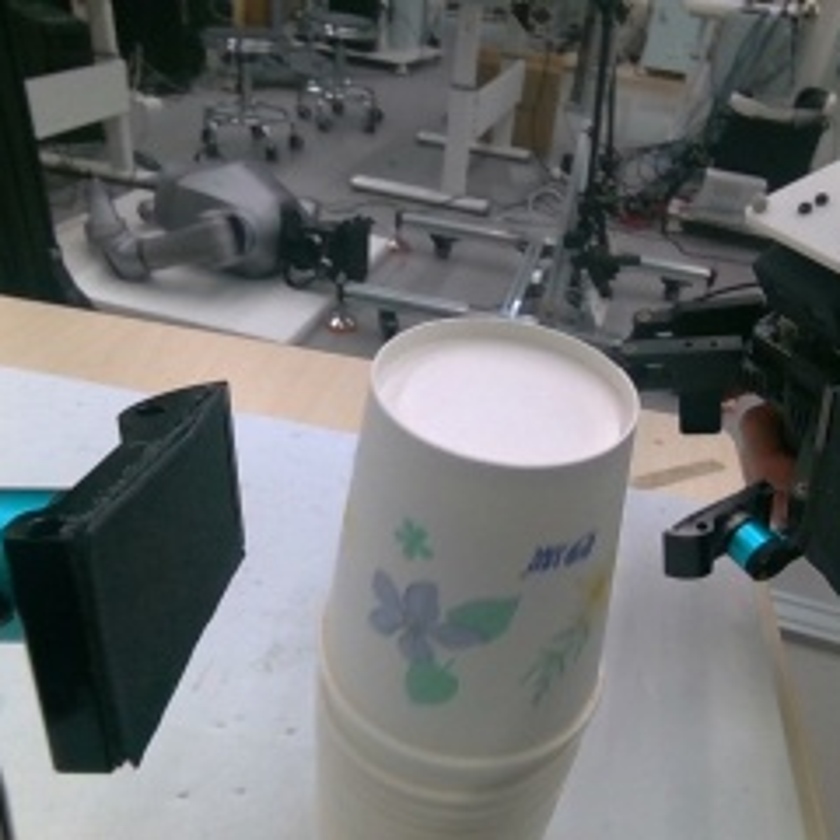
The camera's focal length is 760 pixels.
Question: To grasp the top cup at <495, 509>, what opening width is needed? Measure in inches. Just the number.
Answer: 2.2

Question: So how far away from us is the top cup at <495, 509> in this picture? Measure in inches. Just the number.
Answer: 5.3

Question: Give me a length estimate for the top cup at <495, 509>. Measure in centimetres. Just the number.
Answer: 10.1

